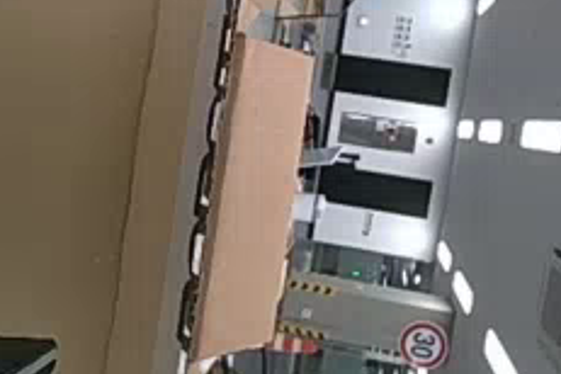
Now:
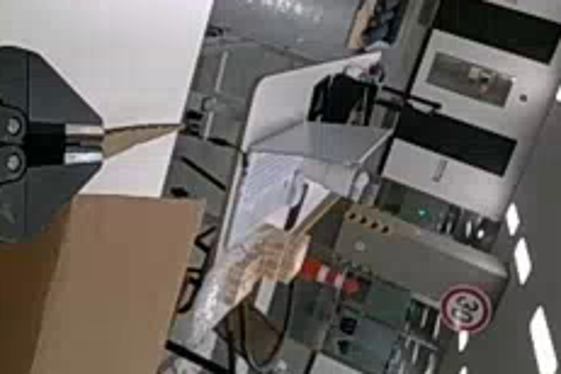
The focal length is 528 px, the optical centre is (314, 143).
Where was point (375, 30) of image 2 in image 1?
hidden
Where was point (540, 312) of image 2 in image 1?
[491, 333]
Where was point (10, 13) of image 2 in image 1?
out of view
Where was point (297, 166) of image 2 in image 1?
hidden
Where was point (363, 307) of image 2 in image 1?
out of view
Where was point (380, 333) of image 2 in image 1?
out of view
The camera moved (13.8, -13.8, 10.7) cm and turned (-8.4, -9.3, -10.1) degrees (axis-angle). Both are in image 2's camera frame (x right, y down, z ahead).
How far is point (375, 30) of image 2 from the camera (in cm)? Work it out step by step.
Same point in image 1: hidden, so can't triangulate
Depth by eye ≈ 507.9 cm
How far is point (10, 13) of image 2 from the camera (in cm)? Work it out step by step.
Same point in image 1: out of view, so can't triangulate
Depth by eye ≈ 31.9 cm
